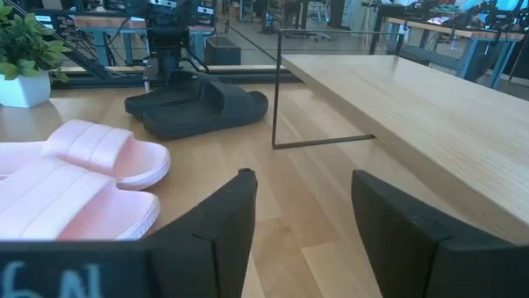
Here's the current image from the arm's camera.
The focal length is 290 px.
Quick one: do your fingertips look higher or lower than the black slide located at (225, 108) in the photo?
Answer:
Lower
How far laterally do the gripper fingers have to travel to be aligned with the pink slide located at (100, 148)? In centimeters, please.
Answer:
Left by 21.3 centimetres
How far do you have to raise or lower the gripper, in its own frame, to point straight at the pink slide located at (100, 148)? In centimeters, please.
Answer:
Down by 6.3 centimetres
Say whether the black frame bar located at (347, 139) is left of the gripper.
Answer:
No
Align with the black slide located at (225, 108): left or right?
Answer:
Left
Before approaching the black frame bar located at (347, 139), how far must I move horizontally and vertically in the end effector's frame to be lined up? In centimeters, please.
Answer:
Right by 10.8 centimetres / down by 11.9 centimetres
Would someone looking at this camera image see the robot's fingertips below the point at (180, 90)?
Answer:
Yes
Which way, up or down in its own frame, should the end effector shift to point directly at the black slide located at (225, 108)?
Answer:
Down
